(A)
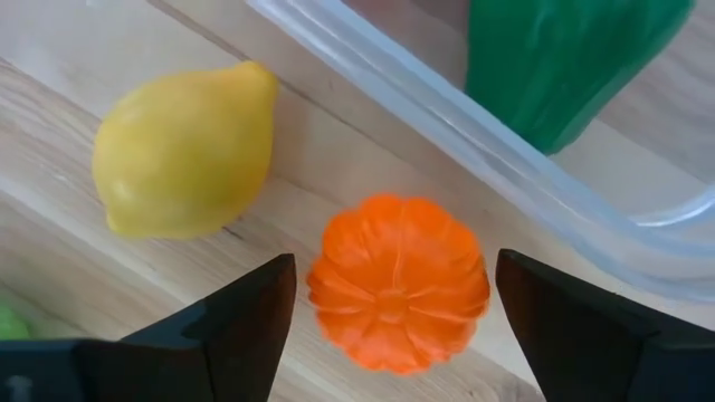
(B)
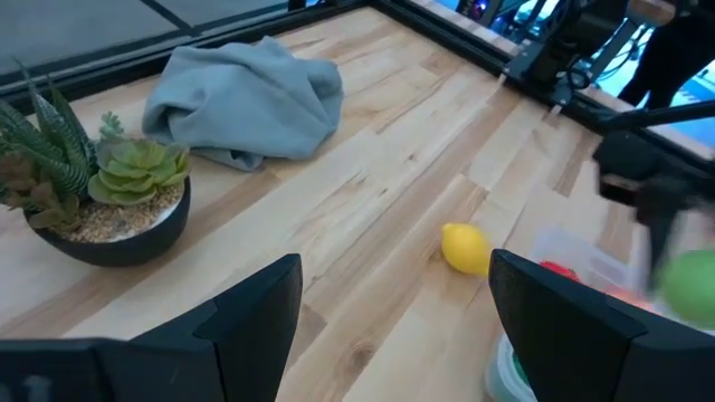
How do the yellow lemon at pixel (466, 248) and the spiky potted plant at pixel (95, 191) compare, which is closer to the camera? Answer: spiky potted plant
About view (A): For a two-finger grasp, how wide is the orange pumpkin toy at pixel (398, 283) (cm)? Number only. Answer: 4.7
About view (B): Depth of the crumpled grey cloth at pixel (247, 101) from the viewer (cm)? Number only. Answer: 36.7
